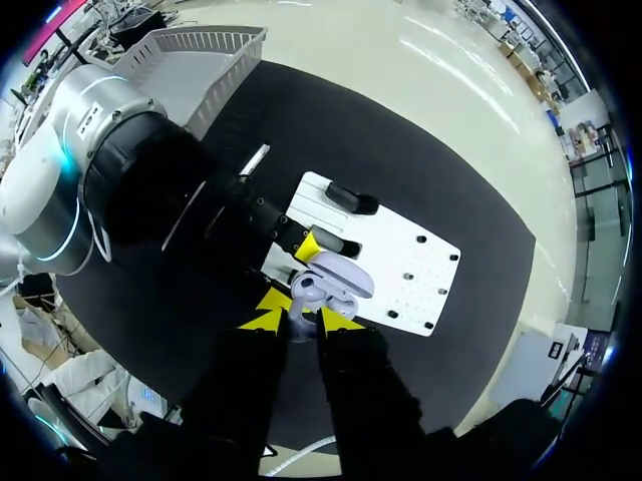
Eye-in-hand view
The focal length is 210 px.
Say whether the spot at pixel (457, 311) sits closer to the lens than the spot at pixel (194, 332) does. (yes/no)
No.
Tell me which of the spot at pixel (322, 94) and the spot at pixel (324, 237) sits nearer to the lens. Tell me briefly.
The spot at pixel (324, 237) is closer.
How far would I have to move to get from the spot at pixel (322, 94) to the spot at pixel (272, 113) in a straight line? Tell me briefly.
About 9 cm apart.
